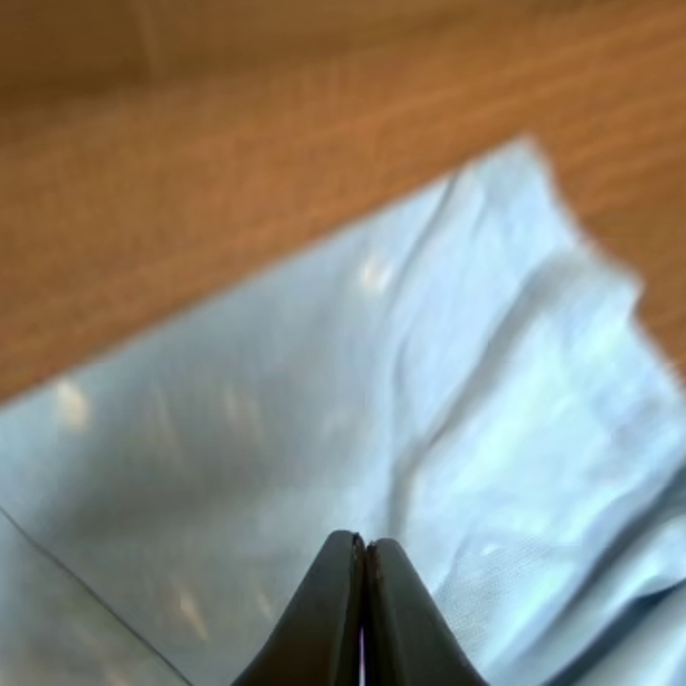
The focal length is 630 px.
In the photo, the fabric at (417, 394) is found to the right of the gripper.
